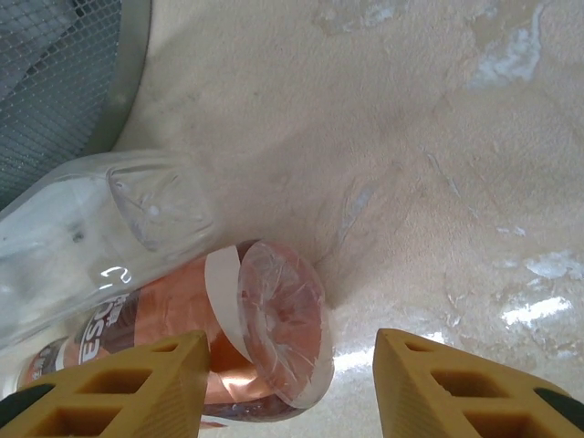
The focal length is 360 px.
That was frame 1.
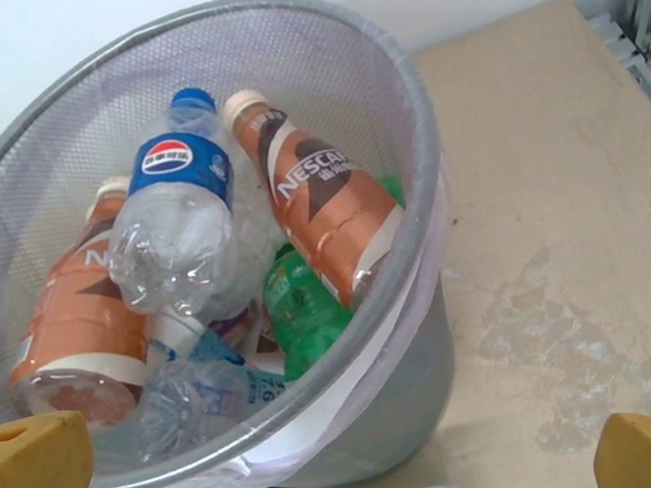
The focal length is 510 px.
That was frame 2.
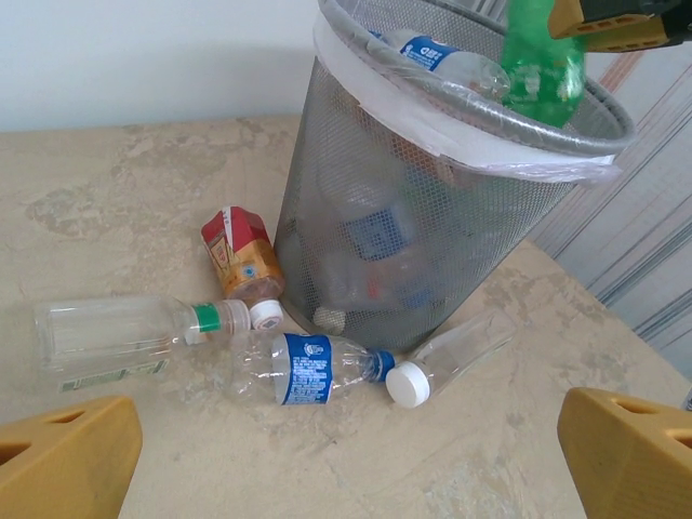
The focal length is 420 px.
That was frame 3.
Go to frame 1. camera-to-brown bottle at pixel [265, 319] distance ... 106 millimetres
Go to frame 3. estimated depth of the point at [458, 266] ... 337 millimetres
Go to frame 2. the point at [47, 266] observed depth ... 316 millimetres
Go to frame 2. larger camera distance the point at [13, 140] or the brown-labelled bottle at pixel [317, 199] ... the point at [13, 140]
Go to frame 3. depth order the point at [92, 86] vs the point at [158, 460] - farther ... the point at [92, 86]
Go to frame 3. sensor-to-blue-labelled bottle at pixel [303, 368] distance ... 356 millimetres
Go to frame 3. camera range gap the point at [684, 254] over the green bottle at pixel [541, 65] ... 293 millimetres
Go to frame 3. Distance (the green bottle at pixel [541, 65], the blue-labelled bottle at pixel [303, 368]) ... 306 millimetres
